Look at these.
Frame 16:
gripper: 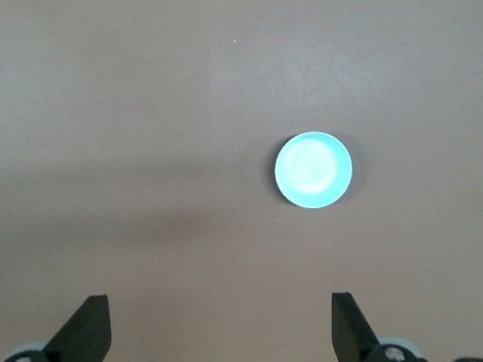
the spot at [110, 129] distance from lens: 62.7 centimetres
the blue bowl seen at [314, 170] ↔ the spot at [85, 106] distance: 39.4 centimetres
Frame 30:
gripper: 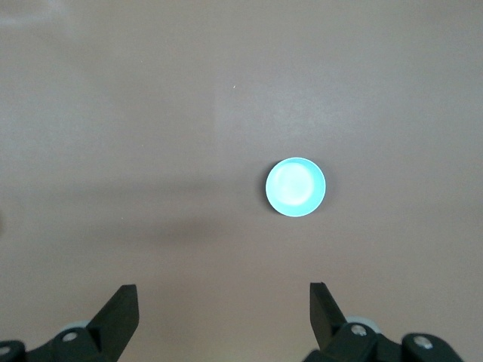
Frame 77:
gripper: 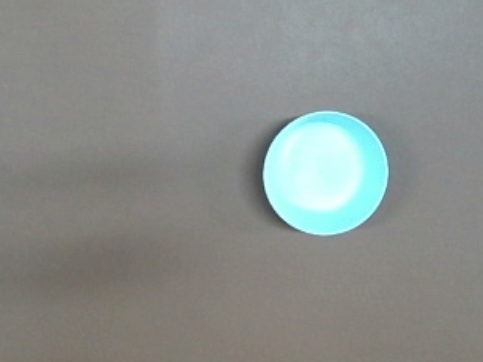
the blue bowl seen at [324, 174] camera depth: 62.8 centimetres
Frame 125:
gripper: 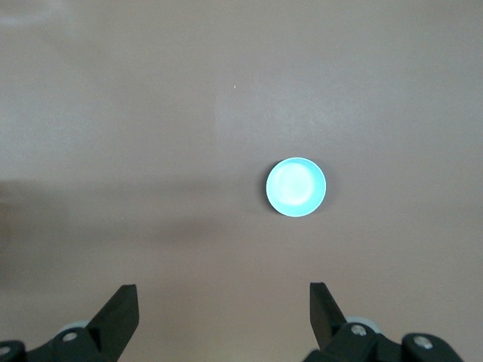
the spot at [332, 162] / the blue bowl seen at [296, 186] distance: 9.4 centimetres
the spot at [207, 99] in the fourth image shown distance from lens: 60.9 centimetres
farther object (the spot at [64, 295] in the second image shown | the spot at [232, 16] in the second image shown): the spot at [64, 295] in the second image shown
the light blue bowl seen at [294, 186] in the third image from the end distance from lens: 62.4 centimetres
